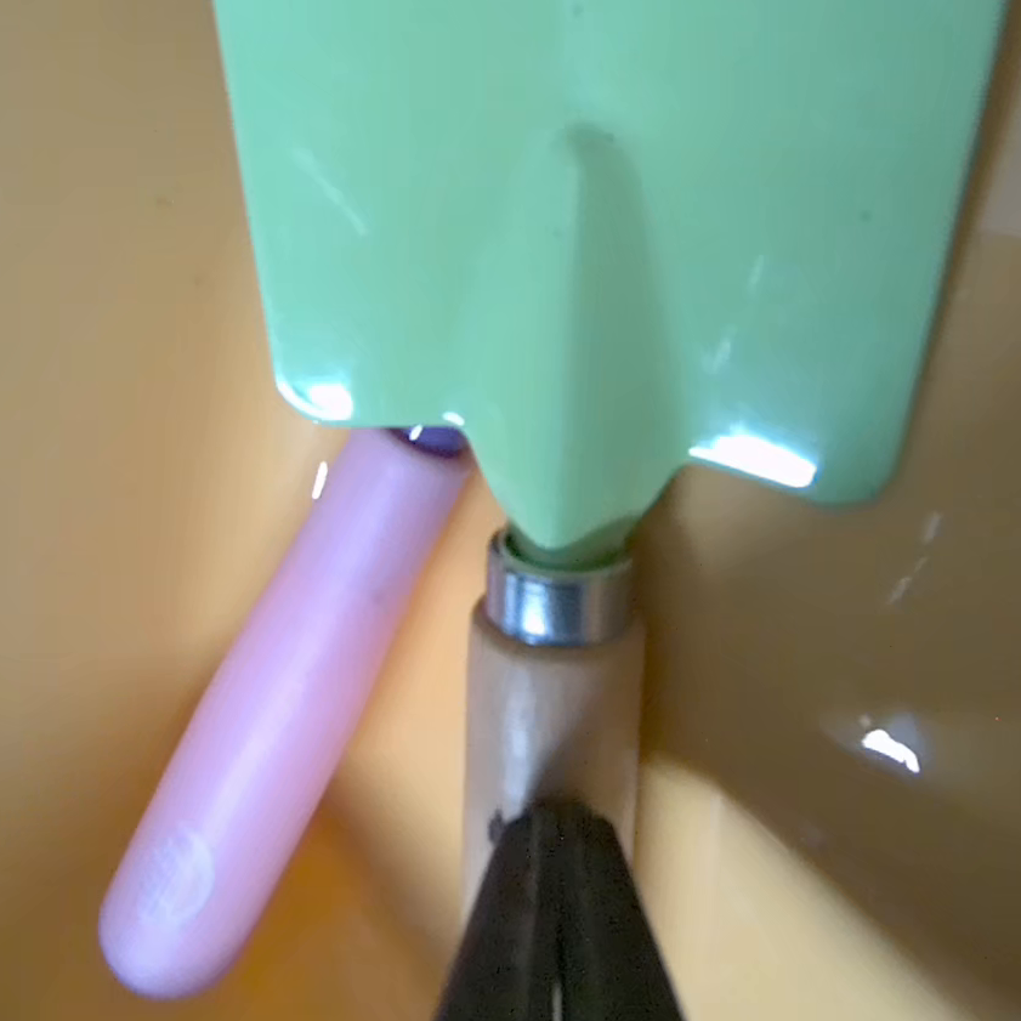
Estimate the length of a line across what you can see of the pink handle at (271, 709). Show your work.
Actual size ~ 2.3 cm
Edge pixels: (212, 679), (344, 747)
Size in the image = sqrt((344 - 212)**2 + (747 - 679)**2) = 148 px
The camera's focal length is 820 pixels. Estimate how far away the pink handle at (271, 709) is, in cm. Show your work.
Distance from the camera = focal length * actual size / size in the image = 820 * 2.3 / 148 = 12.7 cm
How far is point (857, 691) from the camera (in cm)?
9.0
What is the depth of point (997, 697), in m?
0.081
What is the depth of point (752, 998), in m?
0.106
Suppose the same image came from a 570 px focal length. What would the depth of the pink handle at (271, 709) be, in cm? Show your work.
Distance from the camera = focal length * actual size / size in the image = 570 * 2.3 / 148 = 8.9 cm
